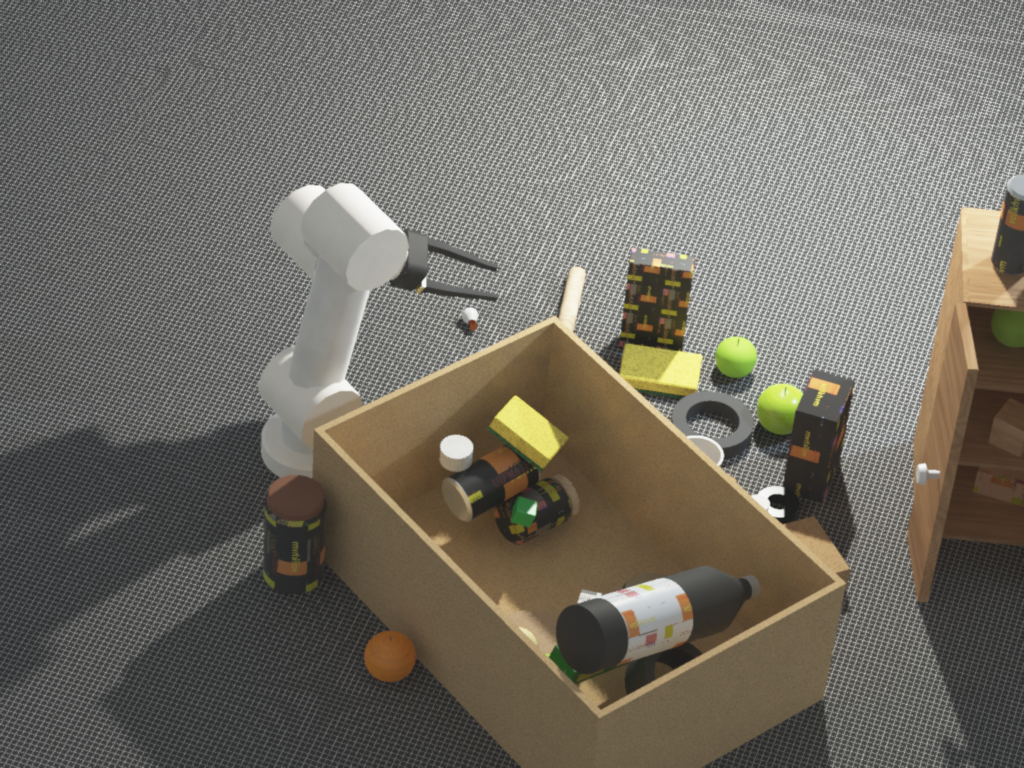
Determine whether the point at x=617, y=476 is positioned at a distance of less than 2 m from the camera. Yes or no? -> no
What's the distance from my viewpoint to the point at x=349, y=137? -> 5.23 m
How much distance separates the camera from the cap seen at x=456, y=453? -> 4.55 m
Which one is deeper in the image, the point at x=931, y=707 or the point at x=422, y=87? -> the point at x=422, y=87
Please give distance of the jar seen at x=549, y=509 from the cap seen at x=456, y=453. -> 0.16 m
